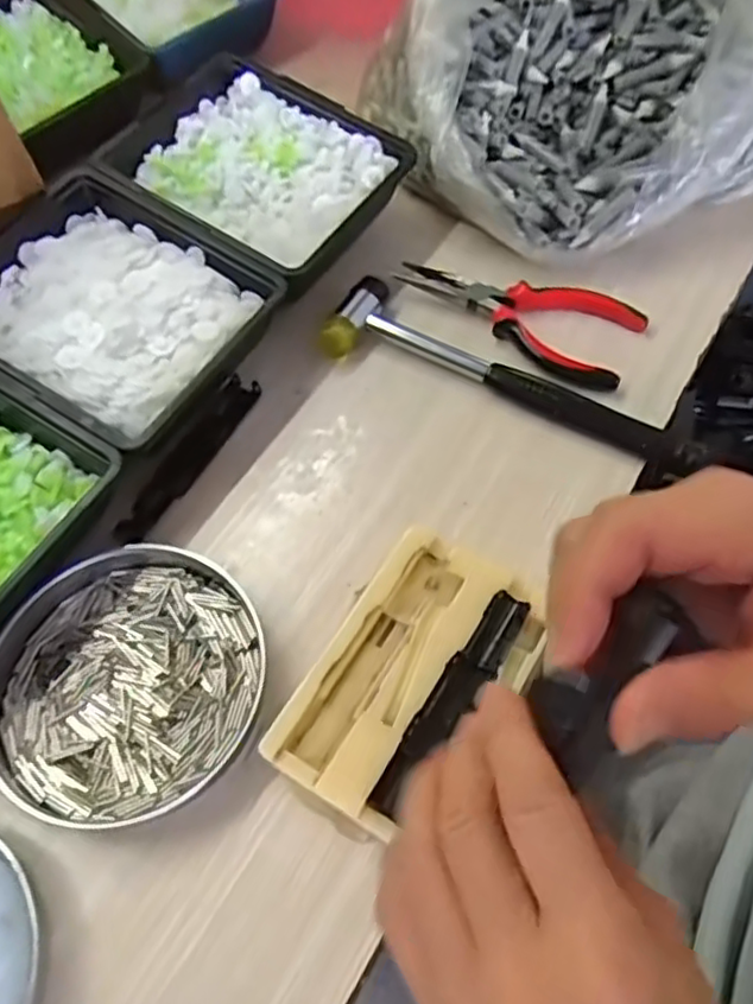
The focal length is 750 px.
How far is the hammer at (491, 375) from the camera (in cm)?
44.7
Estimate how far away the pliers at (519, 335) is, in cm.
47.7
